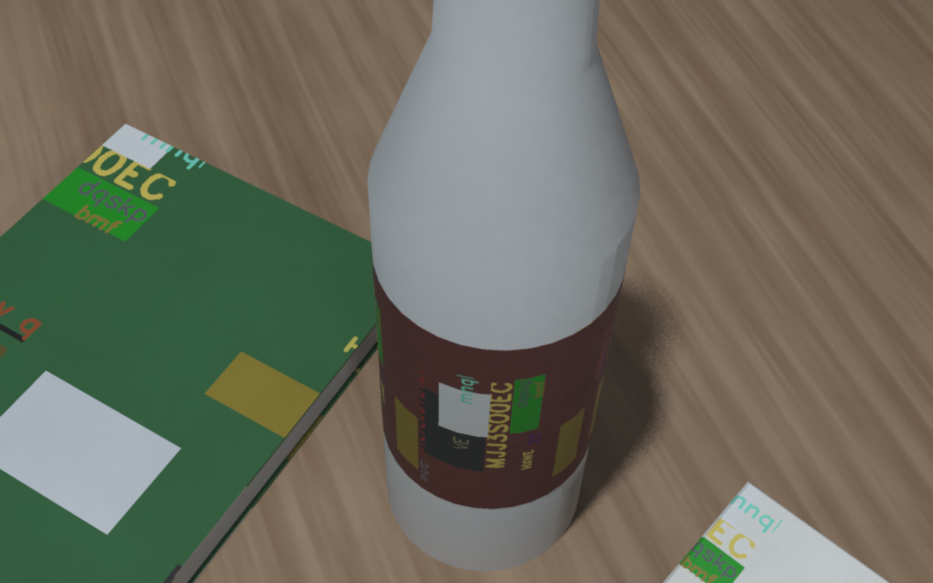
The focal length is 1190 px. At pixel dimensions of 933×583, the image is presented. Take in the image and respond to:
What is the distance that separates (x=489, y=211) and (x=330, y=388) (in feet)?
0.534

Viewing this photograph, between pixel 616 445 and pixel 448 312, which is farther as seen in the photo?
pixel 616 445

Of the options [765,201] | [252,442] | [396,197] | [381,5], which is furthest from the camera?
[381,5]

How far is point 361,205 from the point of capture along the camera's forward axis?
44.0cm

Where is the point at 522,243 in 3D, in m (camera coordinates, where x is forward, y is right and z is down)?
(0.238, 0.011, -0.010)

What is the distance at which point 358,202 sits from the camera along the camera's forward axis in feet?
1.447

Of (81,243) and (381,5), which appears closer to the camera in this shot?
(81,243)

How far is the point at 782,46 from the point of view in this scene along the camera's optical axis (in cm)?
50.0

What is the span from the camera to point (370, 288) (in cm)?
39.8

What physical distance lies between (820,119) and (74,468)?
1.013 ft

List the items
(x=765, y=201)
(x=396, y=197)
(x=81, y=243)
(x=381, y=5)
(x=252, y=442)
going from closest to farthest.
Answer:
(x=396, y=197), (x=252, y=442), (x=81, y=243), (x=765, y=201), (x=381, y=5)

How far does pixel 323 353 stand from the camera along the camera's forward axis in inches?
15.02

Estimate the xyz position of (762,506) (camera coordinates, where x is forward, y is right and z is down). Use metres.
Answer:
(0.297, 0.074, 0.054)

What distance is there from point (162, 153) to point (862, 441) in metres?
0.263

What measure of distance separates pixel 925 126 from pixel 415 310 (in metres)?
0.294

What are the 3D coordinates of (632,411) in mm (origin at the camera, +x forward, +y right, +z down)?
(388, 54, 39)

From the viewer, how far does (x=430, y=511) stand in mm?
332

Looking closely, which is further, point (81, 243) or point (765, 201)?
point (765, 201)

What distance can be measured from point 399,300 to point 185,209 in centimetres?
17.7

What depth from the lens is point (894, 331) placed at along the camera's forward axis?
41.0 cm

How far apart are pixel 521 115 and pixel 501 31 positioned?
0.019 m

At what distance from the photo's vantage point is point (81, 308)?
1.280 feet

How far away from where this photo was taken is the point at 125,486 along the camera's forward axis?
1.151 ft
